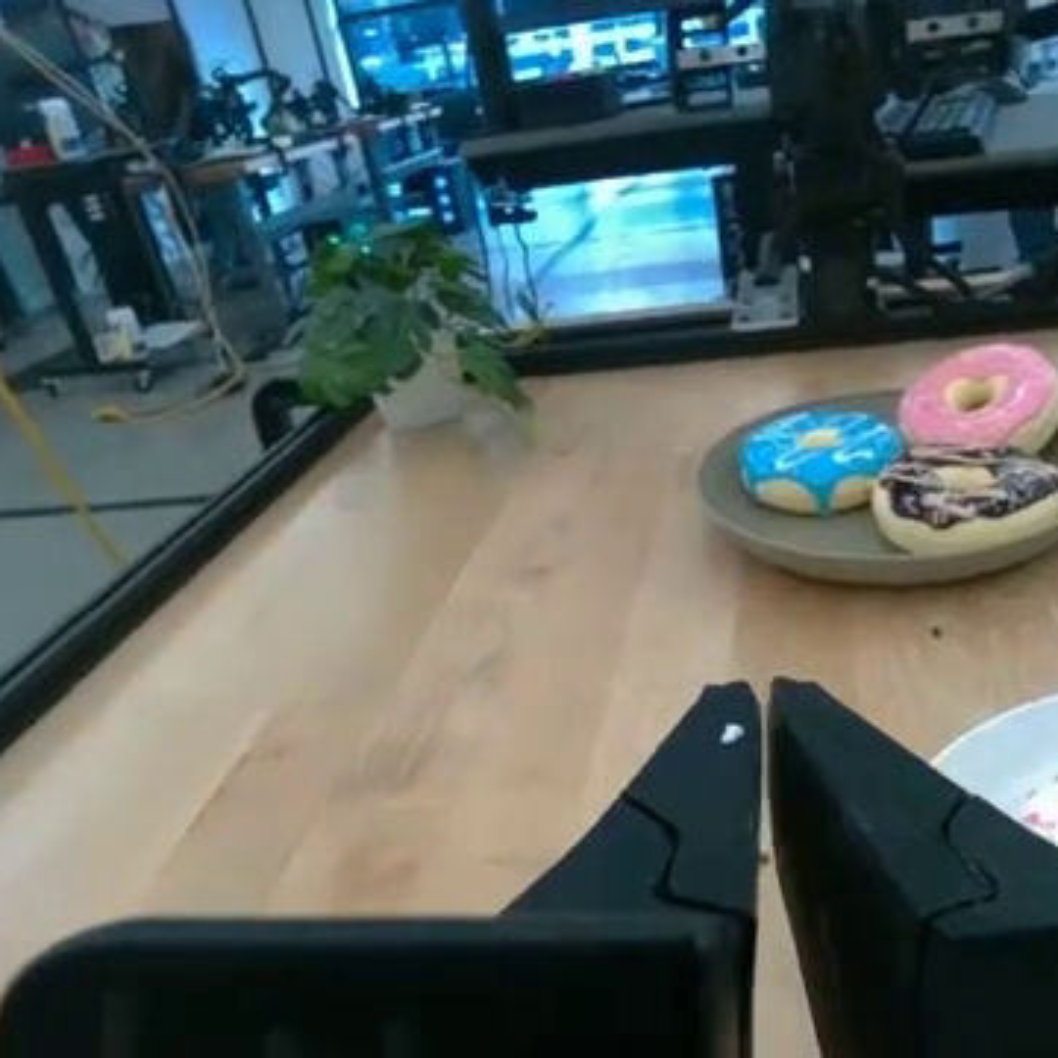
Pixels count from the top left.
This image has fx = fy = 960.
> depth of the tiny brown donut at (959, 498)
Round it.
42 cm
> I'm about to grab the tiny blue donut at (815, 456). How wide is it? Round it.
8 cm
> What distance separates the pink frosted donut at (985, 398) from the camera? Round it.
52 cm
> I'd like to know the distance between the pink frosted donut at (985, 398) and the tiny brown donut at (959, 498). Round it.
12 cm
